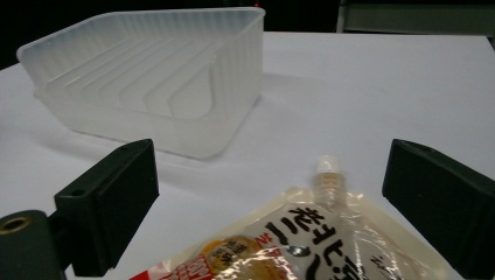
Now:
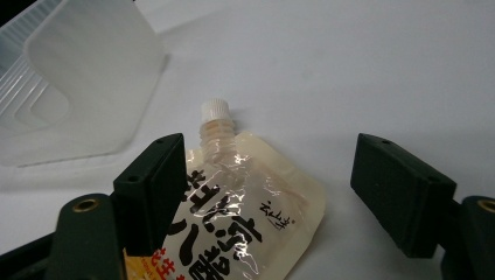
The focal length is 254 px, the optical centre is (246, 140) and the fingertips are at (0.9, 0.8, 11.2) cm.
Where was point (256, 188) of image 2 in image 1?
[367, 242]
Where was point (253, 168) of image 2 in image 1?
[364, 225]
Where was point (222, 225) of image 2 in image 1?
[337, 263]
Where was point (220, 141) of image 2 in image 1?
[335, 191]
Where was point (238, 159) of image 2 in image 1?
[352, 212]
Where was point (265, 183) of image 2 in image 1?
[376, 240]
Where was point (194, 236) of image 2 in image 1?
[316, 264]
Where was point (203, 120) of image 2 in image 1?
[322, 169]
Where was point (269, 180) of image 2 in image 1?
[379, 238]
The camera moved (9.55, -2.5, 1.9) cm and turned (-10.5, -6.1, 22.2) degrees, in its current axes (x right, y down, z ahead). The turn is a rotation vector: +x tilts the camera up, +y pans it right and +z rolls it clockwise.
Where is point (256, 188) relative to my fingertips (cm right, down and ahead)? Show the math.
Match in image 1: (367, 242)
Lens distortion: small
With the camera's turn undone = (367, 242) rotated by (10.5, 6.1, -22.2) degrees = (418, 138)
Parallax in x = 418 − 256 = 162 px
Pixels from centre = 418 − 246 = 172 px
Depth = (focal length × move right − pixels from centre × move ahead) ÷ parallax = (254 × 9.55 − 172 × 1.9) ÷ 162 = (2425.7 − 326.8) ÷ 162 = 2098.9 ÷ 162 = 13.0 cm
Right of the camera = (x − centre x) × depth ÷ focal length = (256 − 246) × 13.0 ÷ 254 = 0.5 cm
Down from the camera = (y − centre y) × depth ÷ focal length = (188 − 140) × 13.0 ÷ 254 = 2.5 cm
From the fingertips = (right, down, depth) − fingertips = (0.5, 2.5, 13.0) − (0.9, 0.8, 11.2) = (-0.4, 1.7, 1.8) cm
Would the fingertips close on that exact spot? no
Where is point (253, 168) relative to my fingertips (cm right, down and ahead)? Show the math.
Match in image 1: (364, 225)
Lens distortion: small
With the camera's turn undone = (364, 225) rotated by (10.5, 6.1, -22.2) degrees = (410, 123)
Parallax in x = 410 − 253 = 157 px
Pixels from centre = 410 − 246 = 164 px
Depth = (focal length × move right − pixels from centre × move ahead) ÷ parallax = (254 × 9.55 − 164 × 1.9) ÷ 157 = (2425.7 − 311.6) ÷ 157 = 2114.1 ÷ 157 = 13.5 cm
Right of the camera = (x − centre x) × depth ÷ focal length = (253 − 246) × 13.5 ÷ 254 = 0.4 cm
Down from the camera = (y − centre y) × depth ÷ focal length = (168 − 140) × 13.5 ÷ 254 = 1.5 cm
From the fingertips = (right, down, depth) − fingertips = (0.4, 1.5, 13.5) − (0.9, 0.8, 11.2) = (-0.5, 0.7, 2.3) cm
Would the fingertips close on that exact spot? no
